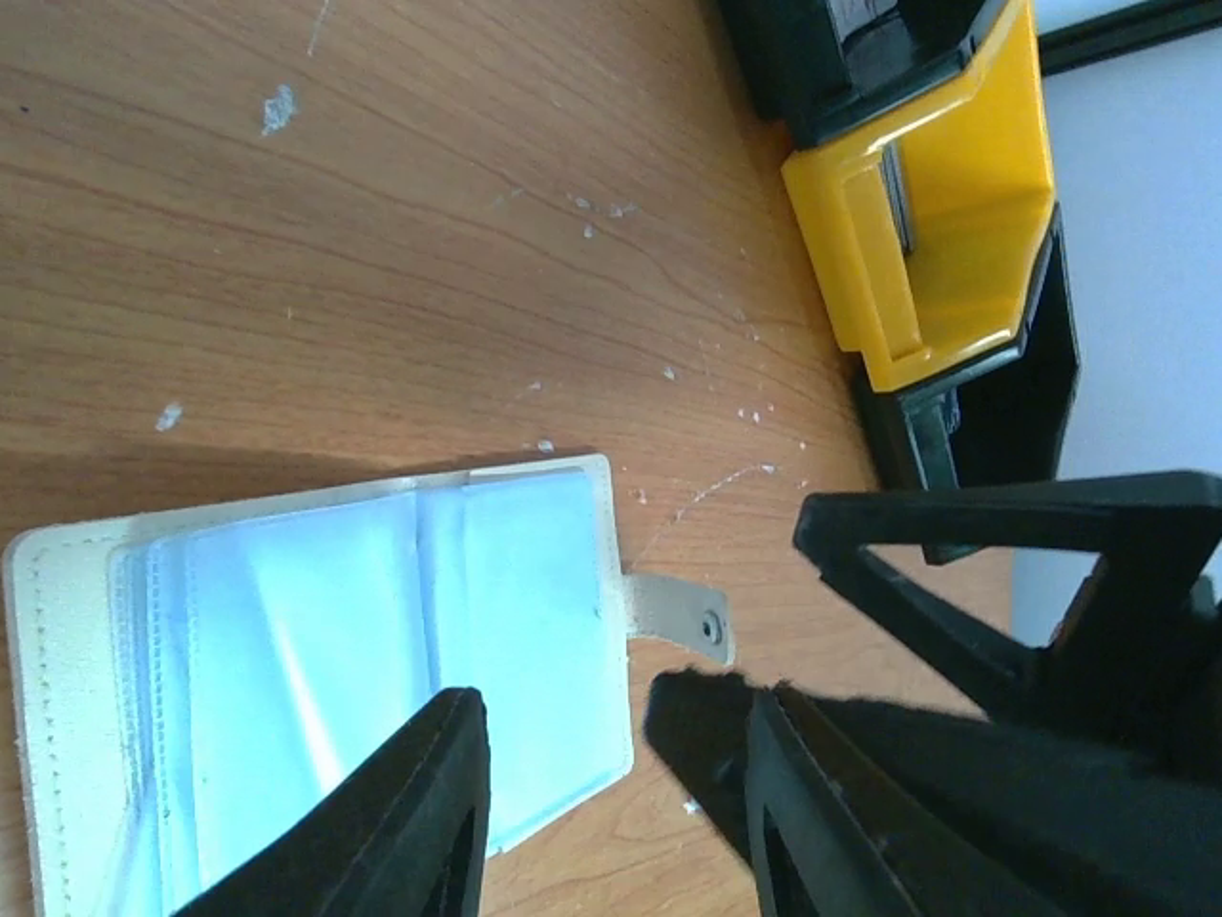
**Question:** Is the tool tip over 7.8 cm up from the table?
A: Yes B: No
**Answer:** A: Yes

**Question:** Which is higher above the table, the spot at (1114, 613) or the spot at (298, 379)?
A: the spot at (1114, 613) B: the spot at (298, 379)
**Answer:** A: the spot at (1114, 613)

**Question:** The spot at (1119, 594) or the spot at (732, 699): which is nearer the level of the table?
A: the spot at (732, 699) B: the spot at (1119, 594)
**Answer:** A: the spot at (732, 699)

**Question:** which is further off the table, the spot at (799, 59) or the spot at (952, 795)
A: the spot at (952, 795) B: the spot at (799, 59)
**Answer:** A: the spot at (952, 795)

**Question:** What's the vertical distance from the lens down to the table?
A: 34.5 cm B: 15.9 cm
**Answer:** B: 15.9 cm

